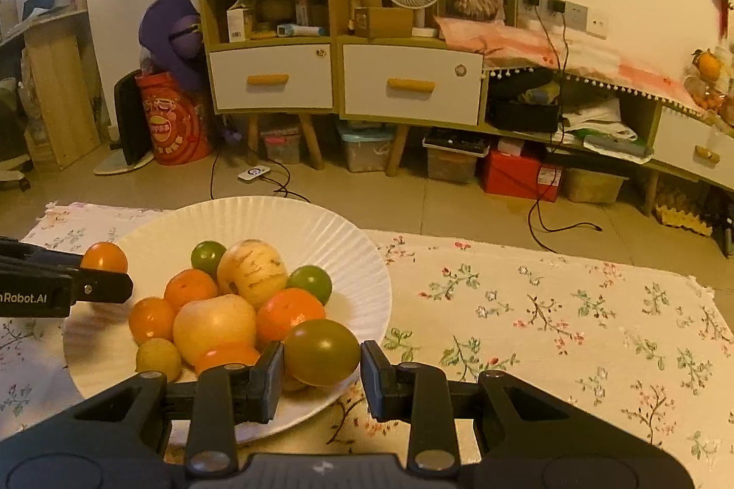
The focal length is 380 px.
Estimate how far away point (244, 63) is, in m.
0.942
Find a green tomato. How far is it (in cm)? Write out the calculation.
Pixel: (309, 277)
Endpoints: (292, 272), (332, 291)
Size in pixels = √((332 - 292)² + (291 - 272)²) = 44 px
Actual size ≈ 2.6 cm
Depth = focal length × actual size / size in pixels = 380 × 2.6 / 44 = 22.5 cm
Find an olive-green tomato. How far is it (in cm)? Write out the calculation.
Pixel: (323, 351)
Endpoints: (322, 319), (322, 386)
Size in pixels = 386 - 319 = 67 px
Actual size ≈ 2.5 cm
Depth = focal length × actual size / size in pixels = 380 × 2.5 / 67 = 14.2 cm
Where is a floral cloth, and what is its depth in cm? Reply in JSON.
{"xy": [630, 344], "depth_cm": 20.4}
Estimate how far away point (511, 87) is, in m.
0.790
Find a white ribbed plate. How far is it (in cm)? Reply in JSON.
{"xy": [309, 236], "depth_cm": 27.8}
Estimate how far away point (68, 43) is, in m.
1.218
